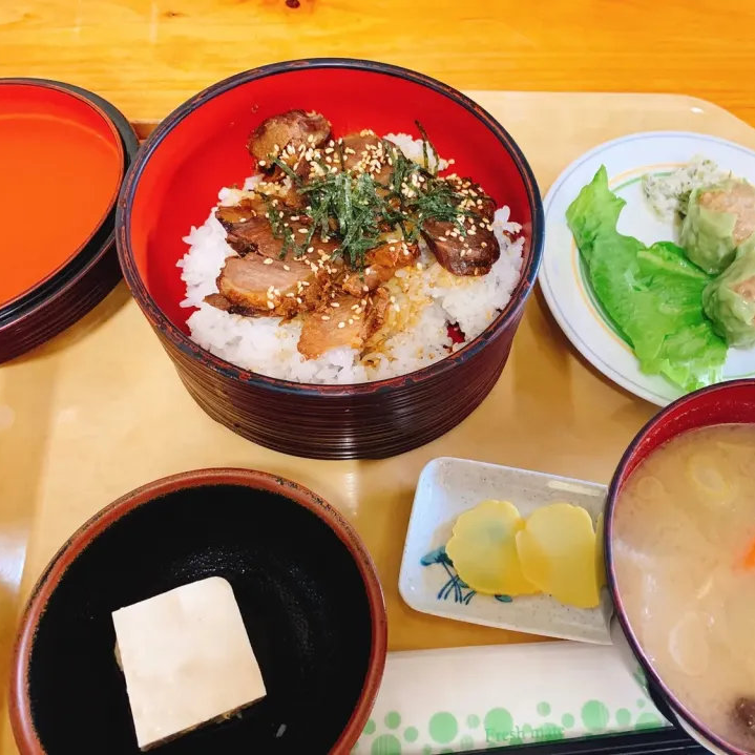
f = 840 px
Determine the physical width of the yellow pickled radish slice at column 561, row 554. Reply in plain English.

Somewhere near 4 cm.

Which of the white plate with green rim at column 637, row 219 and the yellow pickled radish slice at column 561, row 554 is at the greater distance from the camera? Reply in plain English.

I think the white plate with green rim.

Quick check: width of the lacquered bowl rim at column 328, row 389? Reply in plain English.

About 15 cm across.

